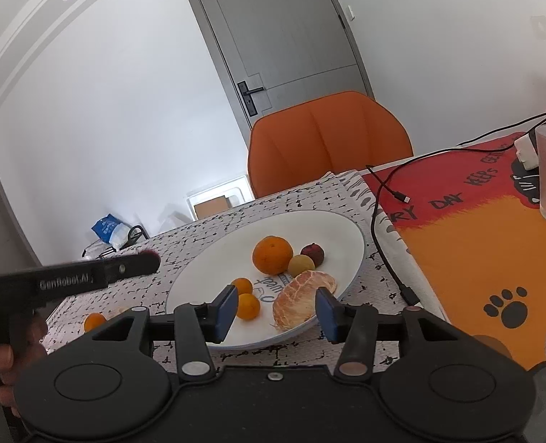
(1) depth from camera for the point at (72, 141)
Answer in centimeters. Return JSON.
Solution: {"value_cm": 165.2}
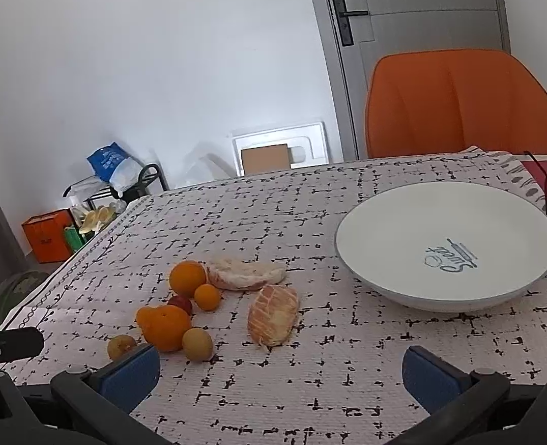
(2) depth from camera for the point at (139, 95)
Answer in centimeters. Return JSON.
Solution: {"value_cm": 190.9}
